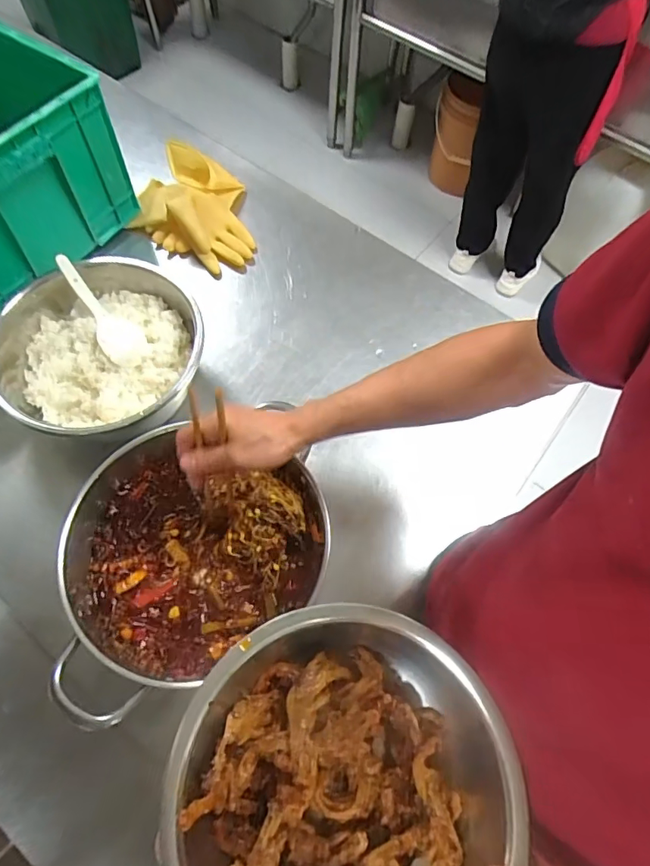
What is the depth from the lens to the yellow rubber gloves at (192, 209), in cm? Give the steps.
Opposite edges: (143, 189), (257, 252)
Real span across the line of sight ≈ 22.5 cm
Span in the image = √((257 - 143)² + (252 - 189)²) = 130 px
Focal length ≈ 490 px
Depth = focal length · real span / span in the image = 490 · 22.5 / 130 = 84.8 cm
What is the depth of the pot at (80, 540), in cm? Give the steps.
Opposite edges: (291, 403), (82, 729)
Real span across the line of sight ≈ 45.8 cm
Span in the image = √((291 - 82)² + (729 - 403)²) = 387 px
Depth = focal length · real span / span in the image = 490 · 45.8 / 387 = 58.0 cm
